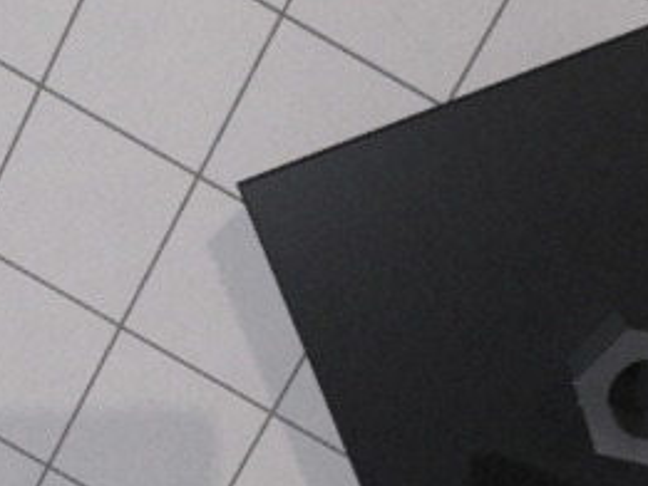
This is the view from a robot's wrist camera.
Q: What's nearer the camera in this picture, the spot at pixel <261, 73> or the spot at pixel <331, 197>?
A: The spot at pixel <331, 197>
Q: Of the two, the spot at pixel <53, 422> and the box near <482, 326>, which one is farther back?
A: The spot at pixel <53, 422>
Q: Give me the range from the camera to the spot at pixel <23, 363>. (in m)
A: Roughly 0.173 m
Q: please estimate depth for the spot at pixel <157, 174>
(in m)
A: Roughly 0.159 m
